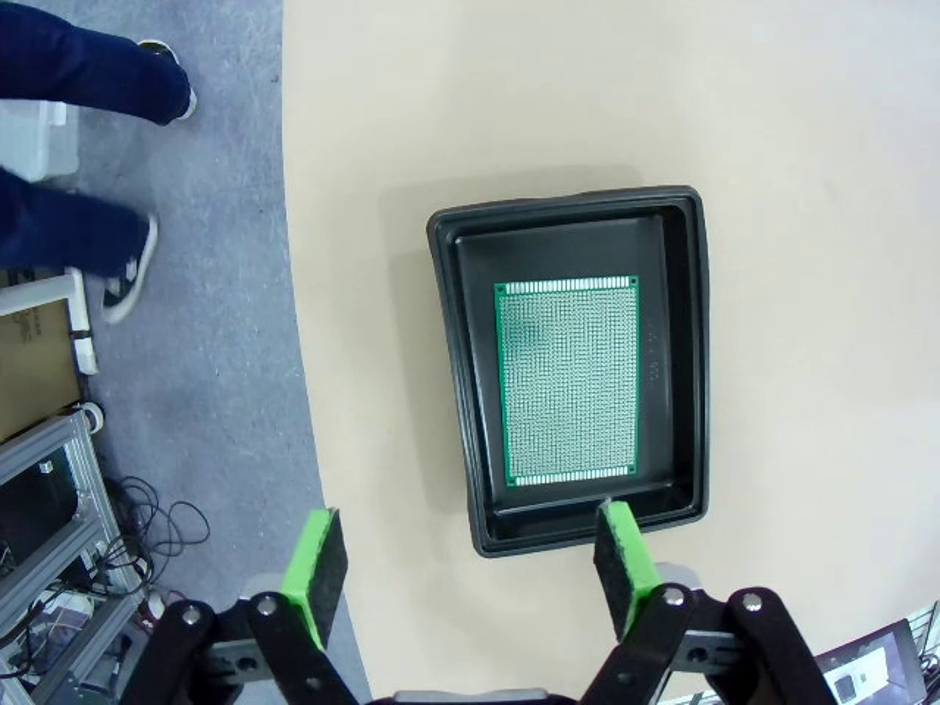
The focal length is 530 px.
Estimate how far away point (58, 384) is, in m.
1.047
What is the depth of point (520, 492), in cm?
30.9
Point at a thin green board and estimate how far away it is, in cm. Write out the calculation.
Position in the image: (566, 331)
Endpoints: (501, 384), (637, 376)
Apparent size = sqrt((637 - 501)^2 + (384 - 376)^2) = 136 px
Real size ≈ 7.8 cm
Depth = focal length * real size / apparent size = 530 * 7.8 / 136 = 30.4 cm
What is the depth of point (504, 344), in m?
0.285
